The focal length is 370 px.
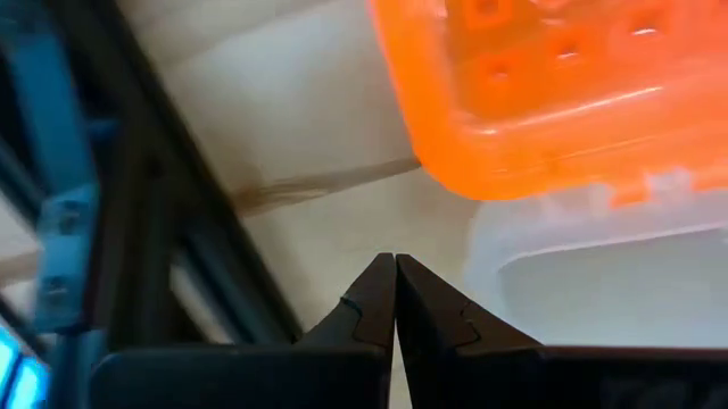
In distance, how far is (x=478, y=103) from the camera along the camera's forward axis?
0.105 metres

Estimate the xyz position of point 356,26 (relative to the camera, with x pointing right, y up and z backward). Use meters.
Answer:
(-0.003, 0.051, -0.102)

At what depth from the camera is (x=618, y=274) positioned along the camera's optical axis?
12.2cm

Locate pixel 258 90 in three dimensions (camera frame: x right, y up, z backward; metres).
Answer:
(-0.034, 0.038, -0.117)

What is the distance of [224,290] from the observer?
0.138 meters

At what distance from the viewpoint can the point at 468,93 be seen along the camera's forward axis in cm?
10.4

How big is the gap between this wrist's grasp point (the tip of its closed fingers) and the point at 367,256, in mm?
31

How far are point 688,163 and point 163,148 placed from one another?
0.158 meters

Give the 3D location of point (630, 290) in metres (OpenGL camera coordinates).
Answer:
(0.090, -0.028, -0.124)

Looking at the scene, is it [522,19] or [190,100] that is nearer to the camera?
[522,19]

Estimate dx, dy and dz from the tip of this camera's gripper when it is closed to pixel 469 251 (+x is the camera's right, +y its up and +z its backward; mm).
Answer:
(26, 4, -20)

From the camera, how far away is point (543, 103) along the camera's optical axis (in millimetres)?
101

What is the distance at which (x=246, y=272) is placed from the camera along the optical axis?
140 millimetres

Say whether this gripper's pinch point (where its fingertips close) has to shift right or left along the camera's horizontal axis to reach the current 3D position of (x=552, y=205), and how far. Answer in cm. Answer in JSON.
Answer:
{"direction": "right", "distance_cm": 4.8}

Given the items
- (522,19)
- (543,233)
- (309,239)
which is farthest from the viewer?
(309,239)

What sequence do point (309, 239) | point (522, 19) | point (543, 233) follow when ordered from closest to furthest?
1. point (522, 19)
2. point (543, 233)
3. point (309, 239)

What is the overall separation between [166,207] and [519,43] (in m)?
0.115

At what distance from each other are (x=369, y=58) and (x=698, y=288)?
128 mm

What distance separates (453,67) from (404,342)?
0.074 m

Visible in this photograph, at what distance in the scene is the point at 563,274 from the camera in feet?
0.414

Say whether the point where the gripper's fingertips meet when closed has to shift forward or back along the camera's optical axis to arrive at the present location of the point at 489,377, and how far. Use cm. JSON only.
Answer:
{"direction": "back", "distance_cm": 6.3}

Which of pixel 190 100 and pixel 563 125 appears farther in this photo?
pixel 190 100

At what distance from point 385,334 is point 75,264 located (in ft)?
0.270

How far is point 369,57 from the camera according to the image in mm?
105

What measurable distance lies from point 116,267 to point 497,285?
0.121 metres

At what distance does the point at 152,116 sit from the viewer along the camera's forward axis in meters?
0.120
